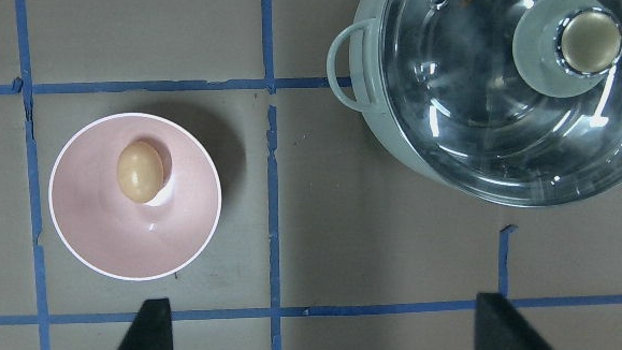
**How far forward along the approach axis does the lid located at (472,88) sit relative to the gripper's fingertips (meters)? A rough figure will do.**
0.31 meters.

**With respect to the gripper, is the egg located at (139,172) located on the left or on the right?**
Left.

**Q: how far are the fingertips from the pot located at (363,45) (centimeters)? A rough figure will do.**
25 centimeters.

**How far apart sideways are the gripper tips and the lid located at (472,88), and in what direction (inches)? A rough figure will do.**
6 inches right.

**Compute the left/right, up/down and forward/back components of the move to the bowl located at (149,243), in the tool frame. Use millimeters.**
140 millimeters left; 84 millimeters down; 305 millimeters forward.

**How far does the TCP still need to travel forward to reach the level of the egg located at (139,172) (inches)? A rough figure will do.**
12 inches.

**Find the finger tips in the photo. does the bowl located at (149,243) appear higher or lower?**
Higher.

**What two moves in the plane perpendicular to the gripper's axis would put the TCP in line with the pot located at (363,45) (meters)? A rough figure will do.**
0.05 meters right; 0.10 meters up.

